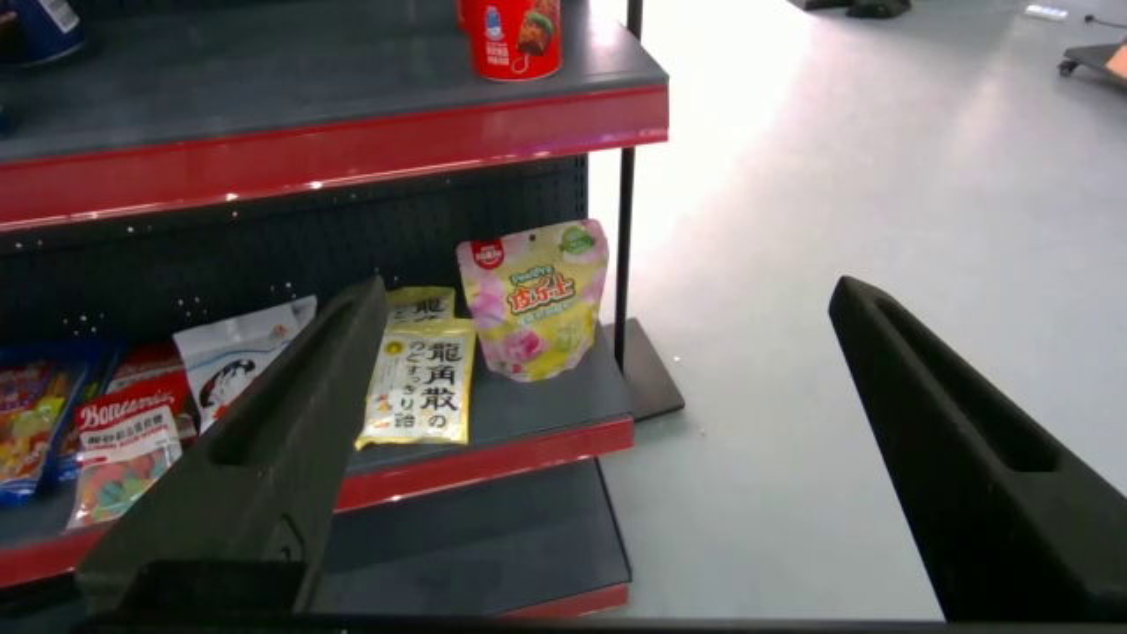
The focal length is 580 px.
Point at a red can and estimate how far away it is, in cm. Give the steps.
Pixel: (511, 25)
Edge pixels: (471, 40), (560, 40)
Size in pixels = 560 − 471 = 89 px
Physical size ≈ 6.2 cm
Distance from the camera = focal length × physical size ÷ size in pixels = 580 × 6.2 ÷ 89 = 40.4 cm
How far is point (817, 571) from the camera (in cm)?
114.2
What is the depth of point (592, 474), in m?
1.12
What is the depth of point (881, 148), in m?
2.25
